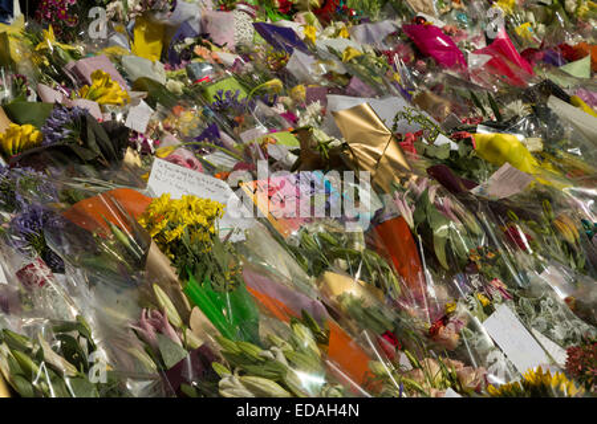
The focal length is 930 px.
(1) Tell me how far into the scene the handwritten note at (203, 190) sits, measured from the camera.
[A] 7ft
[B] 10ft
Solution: [A] 7ft
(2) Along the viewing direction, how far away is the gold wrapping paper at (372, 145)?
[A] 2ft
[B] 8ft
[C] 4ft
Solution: [B] 8ft
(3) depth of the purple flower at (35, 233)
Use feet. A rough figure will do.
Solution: 6ft
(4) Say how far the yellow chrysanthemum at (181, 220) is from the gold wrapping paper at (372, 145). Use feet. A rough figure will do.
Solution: 2ft
